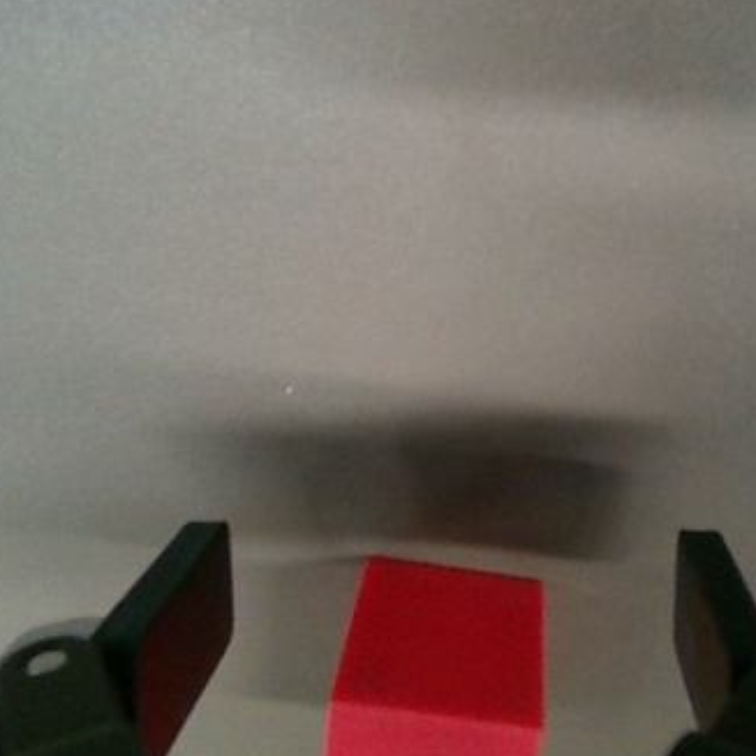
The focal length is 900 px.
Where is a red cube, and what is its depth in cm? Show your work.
Pixel: (442, 678)
Endpoints: (336, 678), (543, 692)
Apparent span = √((543 − 336)² + (692 − 678)²) = 207 px
True span ≈ 3.5 cm
Depth = focal length × true span / apparent span = 900 × 3.5 / 207 = 15.2 cm
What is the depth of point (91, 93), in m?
0.144
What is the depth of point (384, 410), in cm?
16.3
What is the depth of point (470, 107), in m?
0.142
